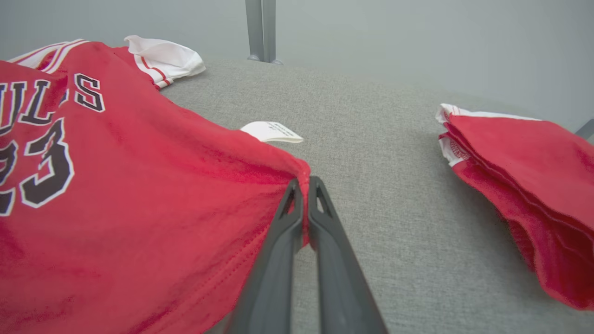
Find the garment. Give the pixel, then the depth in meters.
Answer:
[139, 195], 0.154 meters

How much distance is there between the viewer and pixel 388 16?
51.2 cm

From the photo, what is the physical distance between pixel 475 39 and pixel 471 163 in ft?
1.730

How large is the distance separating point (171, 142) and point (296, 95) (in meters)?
0.151

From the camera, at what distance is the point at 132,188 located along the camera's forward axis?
0.514ft

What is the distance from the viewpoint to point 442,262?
0.501 feet

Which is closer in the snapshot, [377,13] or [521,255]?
[521,255]

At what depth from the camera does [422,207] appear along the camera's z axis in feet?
0.589

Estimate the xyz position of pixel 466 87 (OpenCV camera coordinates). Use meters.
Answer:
(0.454, -0.210, 0.596)

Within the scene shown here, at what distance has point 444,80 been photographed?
1.944 ft

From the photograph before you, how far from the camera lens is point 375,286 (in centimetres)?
14.0

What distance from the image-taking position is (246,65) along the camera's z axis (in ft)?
1.059

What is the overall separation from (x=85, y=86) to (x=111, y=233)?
0.560 ft

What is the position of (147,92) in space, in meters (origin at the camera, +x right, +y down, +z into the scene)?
(-0.139, -0.069, 0.211)

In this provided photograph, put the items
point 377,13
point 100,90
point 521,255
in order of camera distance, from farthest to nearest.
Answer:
point 377,13
point 100,90
point 521,255

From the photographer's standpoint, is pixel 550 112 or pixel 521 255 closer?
pixel 521 255

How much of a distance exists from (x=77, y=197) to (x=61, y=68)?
6.98 inches

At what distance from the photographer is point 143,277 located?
0.125m
